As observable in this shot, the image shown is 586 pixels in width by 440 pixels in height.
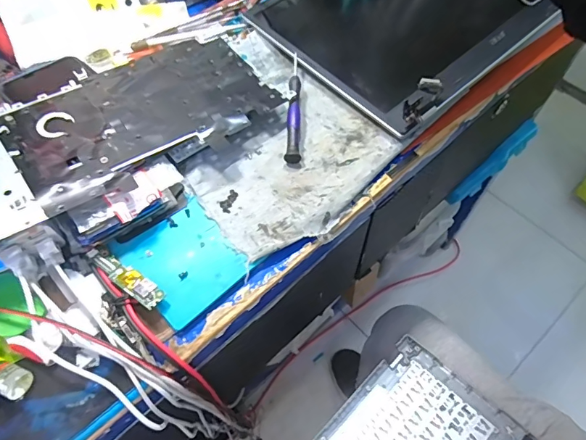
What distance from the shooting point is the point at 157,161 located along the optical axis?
14.82 inches

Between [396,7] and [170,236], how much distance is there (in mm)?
761

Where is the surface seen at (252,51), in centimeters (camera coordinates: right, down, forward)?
(-4.5, -18.6, 47.7)

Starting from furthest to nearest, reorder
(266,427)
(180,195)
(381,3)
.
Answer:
(266,427)
(381,3)
(180,195)

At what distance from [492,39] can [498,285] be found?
0.937 m

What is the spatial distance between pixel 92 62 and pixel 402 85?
780 mm

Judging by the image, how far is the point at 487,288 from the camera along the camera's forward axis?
48.65 inches

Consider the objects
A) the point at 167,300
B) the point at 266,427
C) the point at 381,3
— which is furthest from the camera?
the point at 266,427

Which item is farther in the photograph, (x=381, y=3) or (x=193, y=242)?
(x=381, y=3)

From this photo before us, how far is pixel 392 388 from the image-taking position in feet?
1.639

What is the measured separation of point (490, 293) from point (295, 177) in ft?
3.391

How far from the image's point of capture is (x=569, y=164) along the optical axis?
1.292 meters

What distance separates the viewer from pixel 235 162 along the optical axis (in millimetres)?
411

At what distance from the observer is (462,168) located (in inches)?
25.19

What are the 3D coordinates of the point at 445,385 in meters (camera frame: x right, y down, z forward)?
(0.175, 0.189, 0.496)

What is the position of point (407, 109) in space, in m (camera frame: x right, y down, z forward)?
(0.103, -0.100, 0.389)

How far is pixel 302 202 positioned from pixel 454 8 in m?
0.946

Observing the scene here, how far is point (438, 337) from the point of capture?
0.534 m

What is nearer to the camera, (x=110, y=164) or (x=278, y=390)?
(x=110, y=164)

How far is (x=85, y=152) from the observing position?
1.173 ft

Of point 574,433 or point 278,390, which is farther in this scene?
point 278,390

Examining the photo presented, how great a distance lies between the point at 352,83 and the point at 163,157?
2.382 feet

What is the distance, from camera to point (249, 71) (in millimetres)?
437
